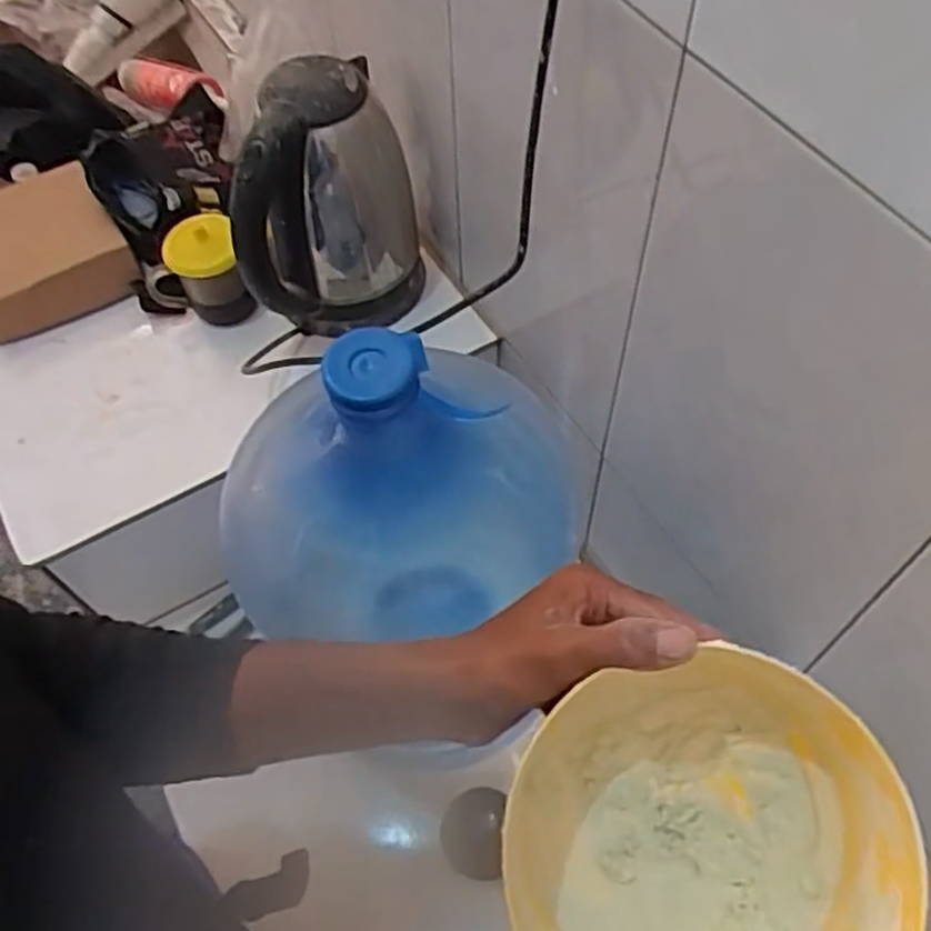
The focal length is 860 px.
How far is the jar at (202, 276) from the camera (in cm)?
85.9
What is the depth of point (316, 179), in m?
0.728
